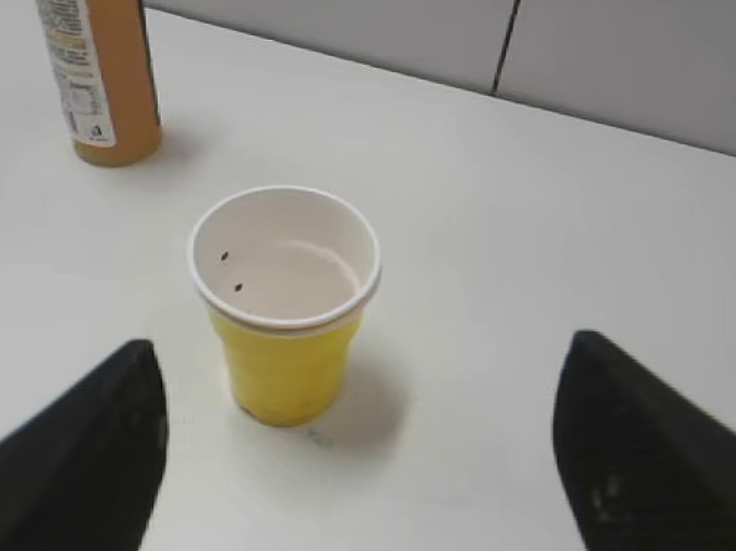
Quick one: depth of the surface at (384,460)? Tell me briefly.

Approximately 0.301 m.

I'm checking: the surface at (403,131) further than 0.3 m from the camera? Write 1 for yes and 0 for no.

1

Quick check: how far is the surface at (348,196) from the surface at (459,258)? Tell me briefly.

Straight line: 0.074 m.

